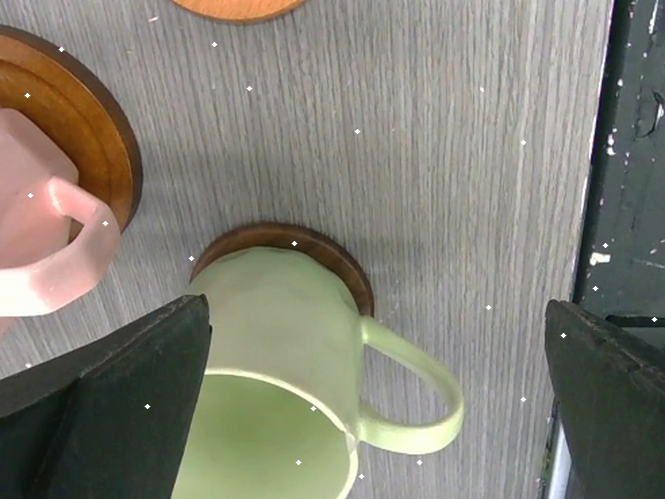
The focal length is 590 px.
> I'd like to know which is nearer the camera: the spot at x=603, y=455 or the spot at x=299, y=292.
the spot at x=603, y=455
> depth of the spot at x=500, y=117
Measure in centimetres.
23 centimeters
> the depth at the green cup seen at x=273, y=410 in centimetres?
28 centimeters
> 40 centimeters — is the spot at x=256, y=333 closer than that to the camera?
yes
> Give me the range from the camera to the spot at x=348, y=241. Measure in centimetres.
27 centimeters
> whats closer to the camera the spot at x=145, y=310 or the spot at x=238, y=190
the spot at x=238, y=190
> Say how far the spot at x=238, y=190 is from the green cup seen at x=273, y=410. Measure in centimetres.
10 centimeters
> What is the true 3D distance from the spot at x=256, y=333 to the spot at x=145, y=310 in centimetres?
12 centimeters
